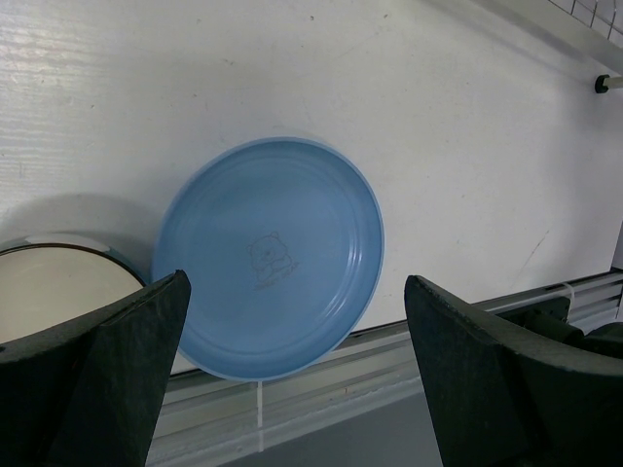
measured depth of pixel x=555, y=218 = 526 millimetres
closer to viewer pixel x=77, y=234 vs pixel x=489, y=215 = pixel x=77, y=234
distance camera to pixel x=493, y=338 = 85 millimetres
front-most of pixel x=417, y=247, pixel x=238, y=192 = pixel x=238, y=192
range to pixel x=253, y=300 = 322 millimetres
line length pixel x=238, y=192 to pixel x=417, y=247 = 210 millimetres
